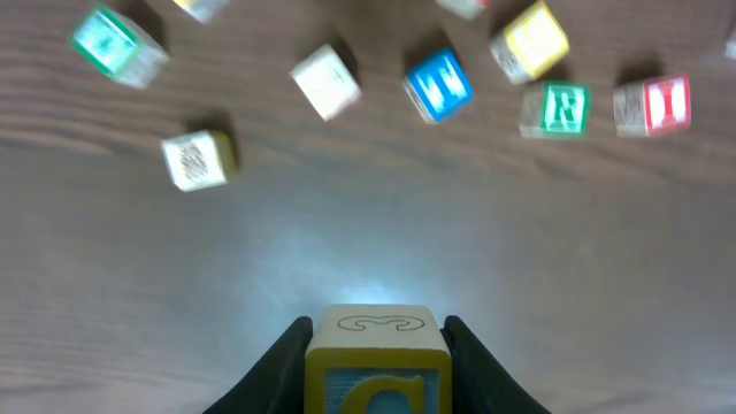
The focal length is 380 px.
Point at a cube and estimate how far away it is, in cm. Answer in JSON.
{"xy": [438, 86], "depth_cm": 22.9}
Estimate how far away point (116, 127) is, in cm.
25.5
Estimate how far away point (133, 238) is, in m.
0.270
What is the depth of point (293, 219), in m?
0.272
